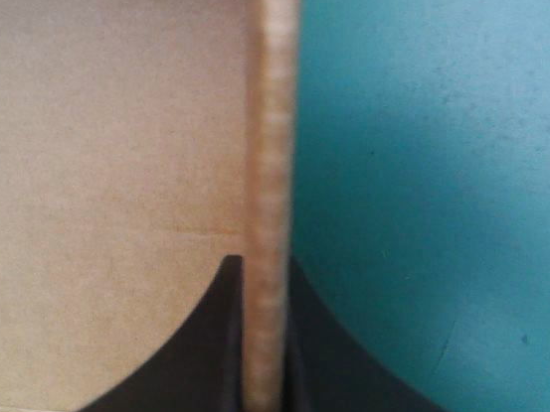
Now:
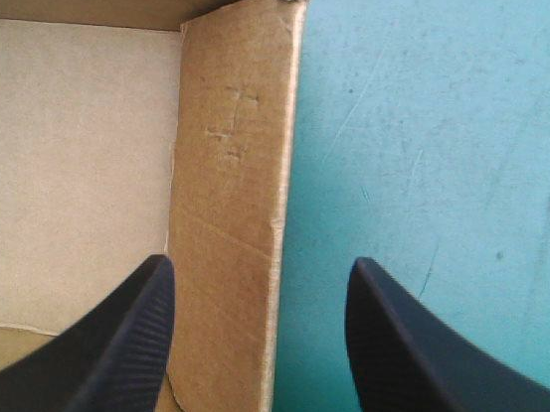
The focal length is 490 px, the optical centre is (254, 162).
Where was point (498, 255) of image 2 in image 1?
[524, 339]
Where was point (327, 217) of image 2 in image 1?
[346, 273]
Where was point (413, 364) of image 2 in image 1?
on the gripper
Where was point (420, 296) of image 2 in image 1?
[435, 368]
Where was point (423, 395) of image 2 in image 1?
on the gripper
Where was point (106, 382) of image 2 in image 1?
on the gripper
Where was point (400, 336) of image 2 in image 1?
on the gripper
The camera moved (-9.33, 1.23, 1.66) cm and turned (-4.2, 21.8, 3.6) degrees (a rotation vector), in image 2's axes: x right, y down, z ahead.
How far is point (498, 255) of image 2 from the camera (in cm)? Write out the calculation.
In image 1: (524, 339)
Lens distortion: small
Without the rotation = (524, 339) rotated by (4.2, -21.8, -3.6) degrees = (319, 271)
Parallax in x = 319 - 498 = -179 px
Pixels from centre = 319 - 254 = 65 px
Depth = (focal length * move right - pixels from centre * move ahead) / parallax = (490 * (-9.33) - 65 * 1.66) / (-179) = (-4571.7 - 107.9) / (-179) = -4679.6 / (-179) = 26.1 cm
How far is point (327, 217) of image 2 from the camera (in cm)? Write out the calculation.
In image 1: (346, 273)
Lens distortion: small
Without the rotation = (346, 273) rotated by (4.2, -21.8, -3.6) degrees = (163, 235)
Parallax in x = 163 - 327 = -164 px
Pixels from centre = 163 - 254 = -91 px
Depth = (focal length * move right - pixels from centre * move ahead) / parallax = (490 * (-9.33) - (-91) * 1.66) / (-164) = (-4571.7 - (-151.06)) / (-164) = -4420.64 / (-164) = 27.0 cm
